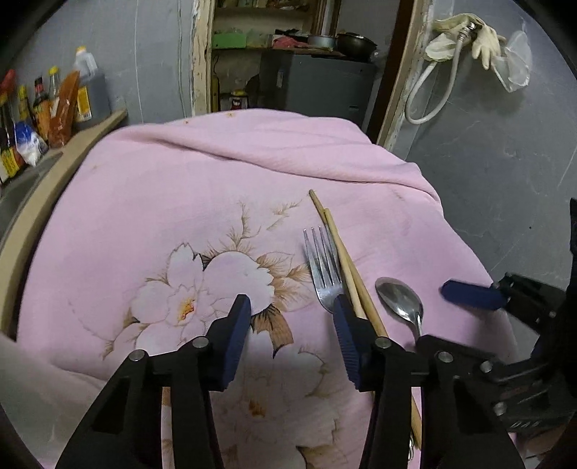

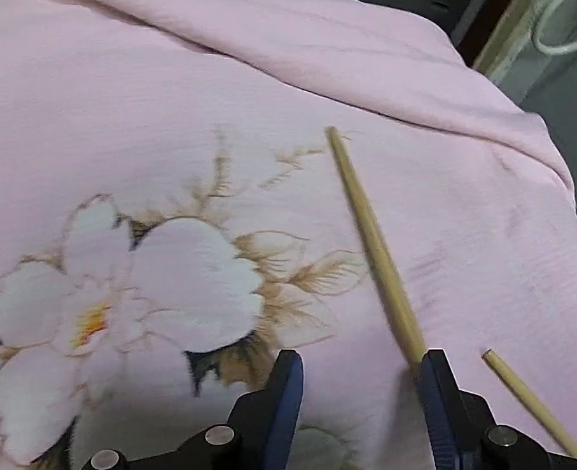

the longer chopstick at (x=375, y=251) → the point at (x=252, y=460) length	101 mm
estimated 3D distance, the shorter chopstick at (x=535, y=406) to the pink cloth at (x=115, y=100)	235 mm
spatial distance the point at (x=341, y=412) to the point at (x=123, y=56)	211 mm
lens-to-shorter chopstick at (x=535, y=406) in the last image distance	121 mm
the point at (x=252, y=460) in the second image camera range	76 mm
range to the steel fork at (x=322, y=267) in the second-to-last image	160 mm
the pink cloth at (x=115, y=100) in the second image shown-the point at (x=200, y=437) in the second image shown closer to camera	the point at (x=200, y=437) in the second image shown
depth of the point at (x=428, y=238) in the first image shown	191 mm
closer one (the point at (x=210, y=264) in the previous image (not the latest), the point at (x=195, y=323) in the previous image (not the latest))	the point at (x=195, y=323) in the previous image (not the latest)
